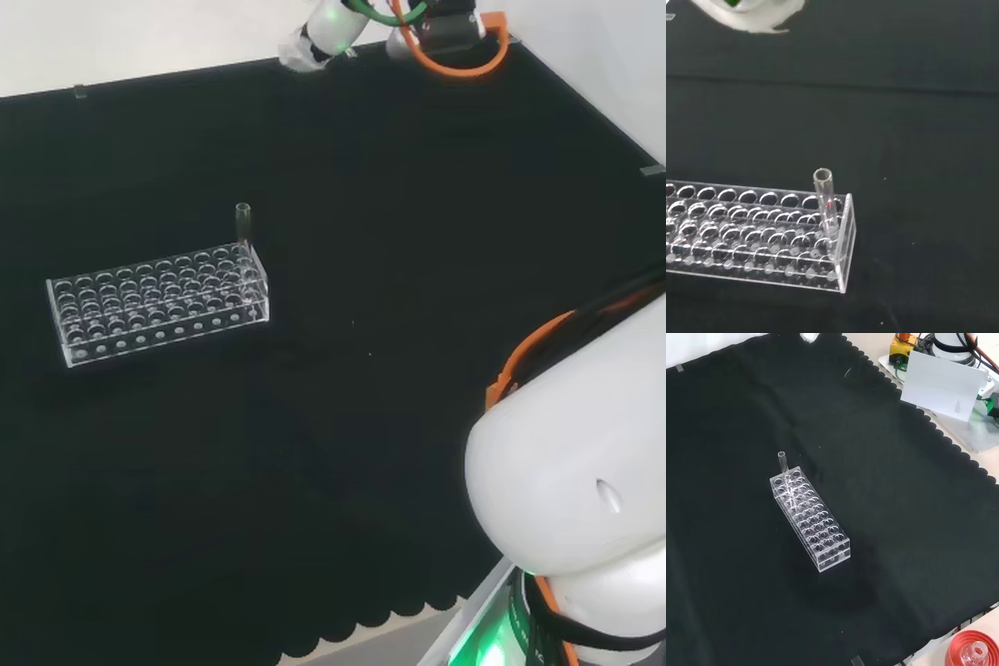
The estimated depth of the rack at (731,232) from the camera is 47.8 centimeters.
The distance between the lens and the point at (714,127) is 64.3 centimeters.
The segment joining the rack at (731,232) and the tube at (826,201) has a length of 14.7 centimeters.
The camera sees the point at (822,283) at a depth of 46.1 centimeters.
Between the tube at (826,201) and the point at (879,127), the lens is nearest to the tube at (826,201).
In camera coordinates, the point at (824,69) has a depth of 71.0 centimeters.
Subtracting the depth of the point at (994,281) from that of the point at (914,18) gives 34.3 centimeters.
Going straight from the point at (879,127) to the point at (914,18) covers 29.4 centimeters.
